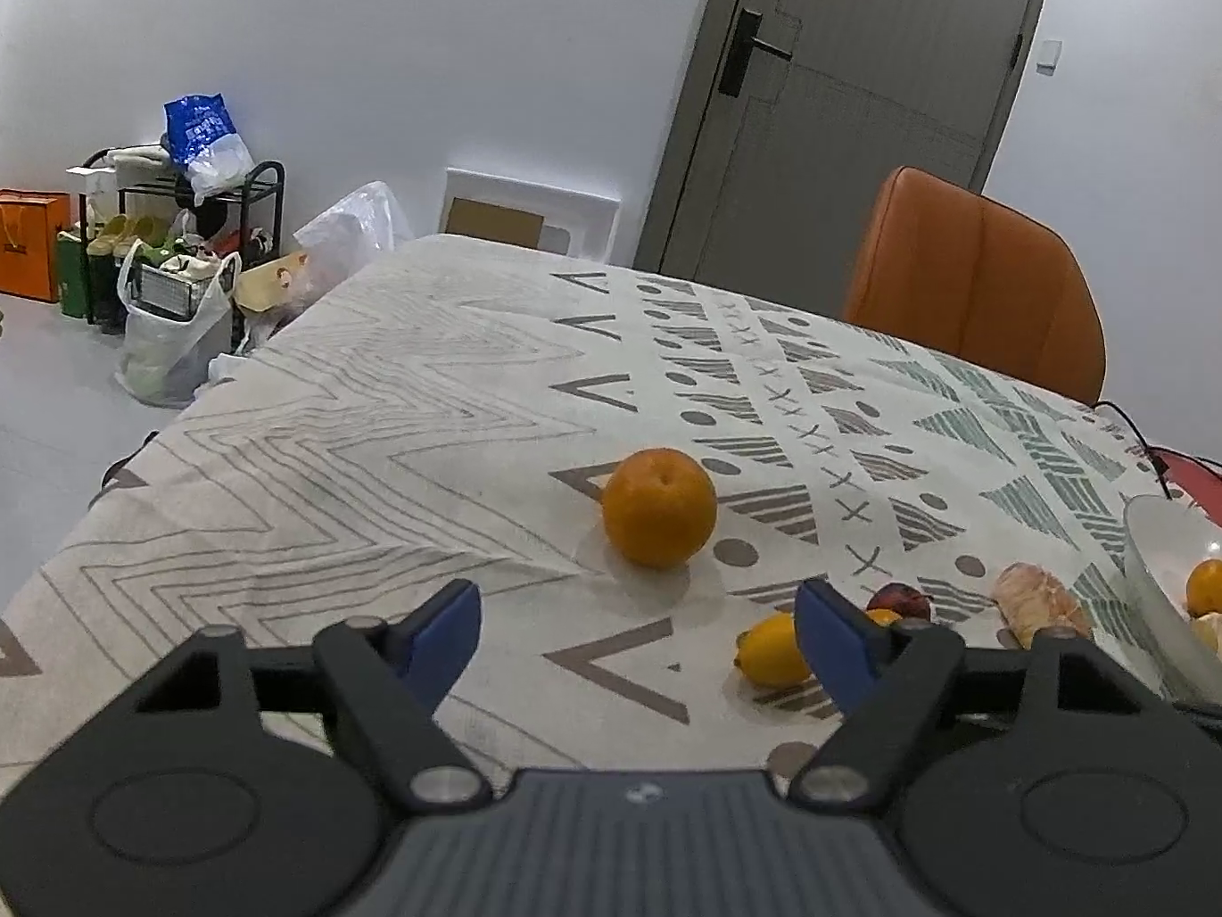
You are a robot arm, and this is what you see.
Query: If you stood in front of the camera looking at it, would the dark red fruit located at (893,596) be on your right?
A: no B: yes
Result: A
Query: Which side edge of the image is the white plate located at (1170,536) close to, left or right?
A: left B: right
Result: B
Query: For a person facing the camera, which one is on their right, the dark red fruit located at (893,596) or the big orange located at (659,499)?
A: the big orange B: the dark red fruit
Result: A
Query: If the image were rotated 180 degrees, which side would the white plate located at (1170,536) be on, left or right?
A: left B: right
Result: A
